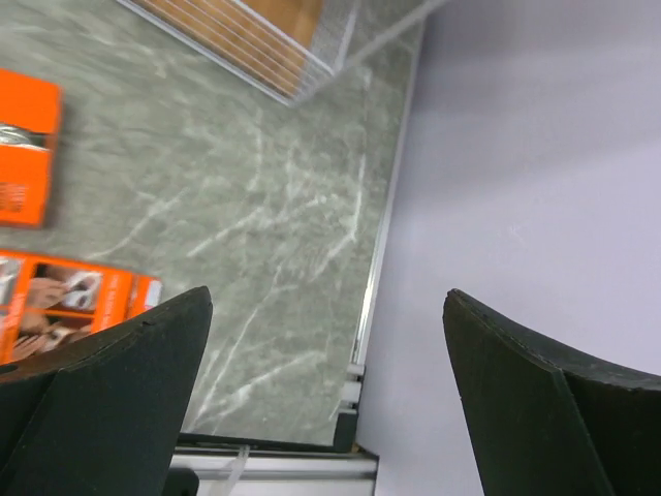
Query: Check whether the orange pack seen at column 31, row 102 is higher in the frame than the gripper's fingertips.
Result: Yes.
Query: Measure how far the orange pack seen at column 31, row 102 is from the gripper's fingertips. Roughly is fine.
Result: 26 cm.
